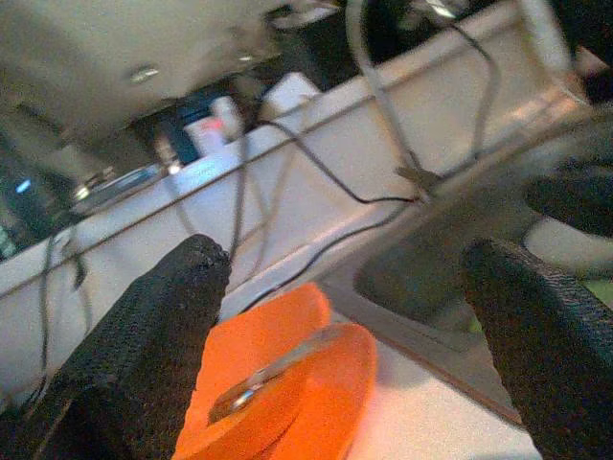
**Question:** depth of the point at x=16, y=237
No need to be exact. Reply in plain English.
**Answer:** Somewhere near 549 millimetres.

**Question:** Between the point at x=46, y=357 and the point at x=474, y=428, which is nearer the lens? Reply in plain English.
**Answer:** It's the point at x=474, y=428.

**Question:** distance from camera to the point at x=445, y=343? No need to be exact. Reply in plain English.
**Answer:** About 273 millimetres.

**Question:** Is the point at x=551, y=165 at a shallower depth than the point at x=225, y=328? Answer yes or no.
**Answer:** no

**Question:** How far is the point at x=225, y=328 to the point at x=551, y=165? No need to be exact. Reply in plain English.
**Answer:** About 569 millimetres, straight-line.

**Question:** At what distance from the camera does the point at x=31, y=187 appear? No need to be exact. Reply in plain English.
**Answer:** The depth is 546 millimetres.

